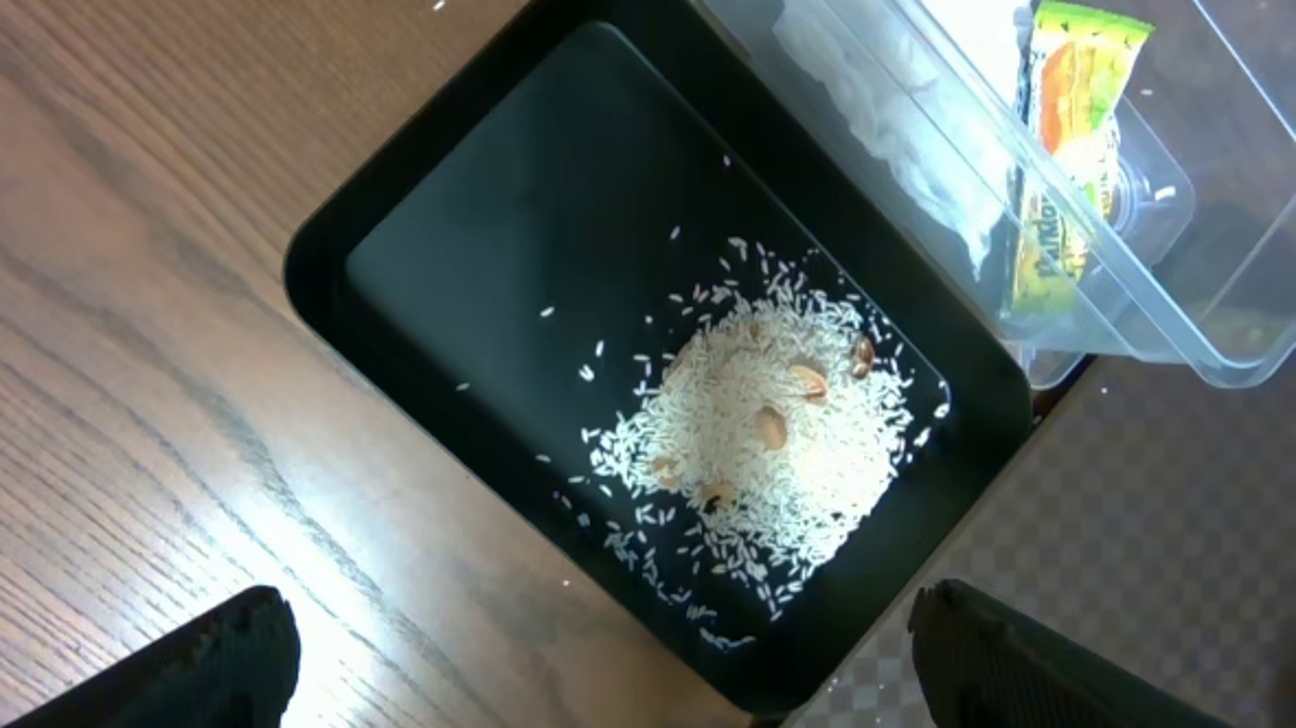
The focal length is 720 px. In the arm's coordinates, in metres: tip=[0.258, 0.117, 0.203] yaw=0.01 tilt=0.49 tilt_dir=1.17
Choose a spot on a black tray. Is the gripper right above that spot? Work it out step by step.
Black tray: at (606, 137)
Going straight down, the gripper lands at: (493, 442)
Offset right in the image ≈ 0.047 m
Offset up in the image ≈ 0.132 m
Image right, in the arm's axes = (cos(yaw), sin(yaw)) = (cos(0.01), sin(0.01)) = (1.000, 0.010)
Image up, in the arm's axes = (-sin(yaw), cos(yaw)) = (-0.010, 1.000)
Move = offset right * image right + offset up * image up = 0.047 * (1.000, 0.010) + 0.132 * (-0.010, 1.000) = (0.046, 0.132) m
Goal = tip + move = (0.258, 0.117) + (0.046, 0.132) = (0.304, 0.249) m
Distance to move = sqrt(0.046^2 + 0.132^2) = 0.140 m
Lined up (within 0.02 m)? 0.140 >= 0.02, so no
